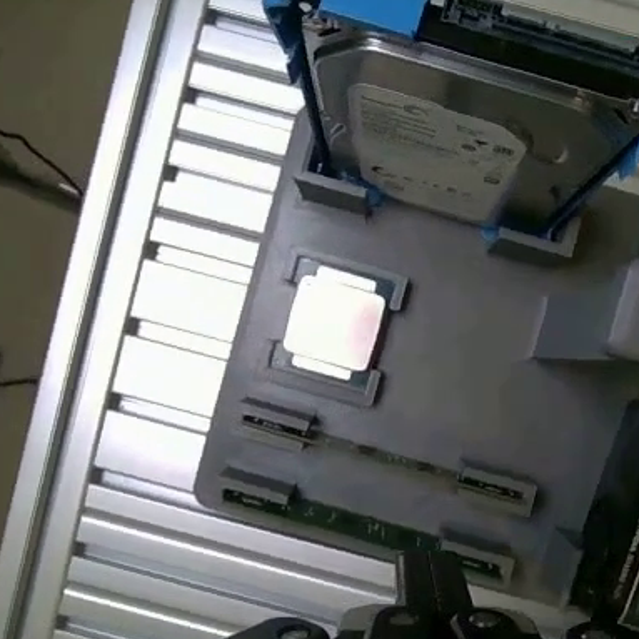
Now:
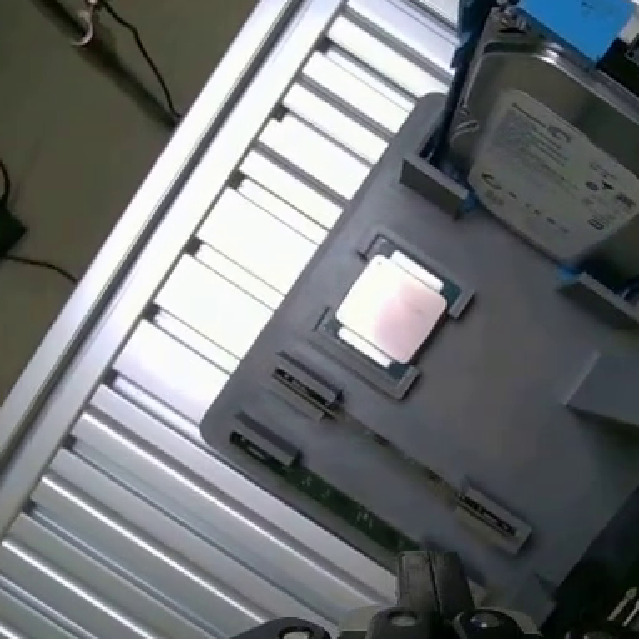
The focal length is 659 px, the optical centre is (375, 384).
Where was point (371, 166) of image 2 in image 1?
[272, 193]
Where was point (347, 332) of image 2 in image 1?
[301, 359]
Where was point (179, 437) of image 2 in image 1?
[177, 510]
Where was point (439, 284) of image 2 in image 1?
[372, 284]
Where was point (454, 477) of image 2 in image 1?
[450, 462]
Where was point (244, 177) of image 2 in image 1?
[157, 245]
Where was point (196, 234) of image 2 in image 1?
[130, 313]
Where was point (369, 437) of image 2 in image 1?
[354, 451]
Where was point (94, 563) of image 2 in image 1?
out of view
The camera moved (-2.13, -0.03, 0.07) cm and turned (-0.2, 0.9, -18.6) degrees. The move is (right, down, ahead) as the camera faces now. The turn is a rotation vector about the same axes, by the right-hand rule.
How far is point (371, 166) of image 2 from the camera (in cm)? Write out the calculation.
Match in image 1: (272, 193)
Lens distortion: small
Without the rotation = (272, 193) rotated by (0.2, -0.9, 18.6) degrees = (328, 166)
Shift in x = 328 - 371 = -43 px
Pixels from centre = 328 - 375 = -47 px
Depth = (focal length × move right - pixels from centre × move ahead) / shift = (659 × (-2.13) - (-47) × 0.07) / (-43) = (-1403.67 - (-3.29)) / (-43) = -1400.38 / (-43) = 32.6 cm
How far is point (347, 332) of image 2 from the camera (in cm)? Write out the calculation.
Match in image 1: (301, 359)
Lens distortion: small
Without the rotation = (301, 359) rotated by (0.2, -0.9, 18.6) degrees = (303, 333)
Shift in x = 303 - 347 = -44 px
Pixels from centre = 303 - 375 = -72 px
Depth = (focal length × move right - pixels from centre × move ahead) / shift = (659 × (-2.13) - (-72) × 0.07) / (-44) = (-1403.67 - (-5.04)) / (-44) = -1398.63 / (-44) = 31.8 cm
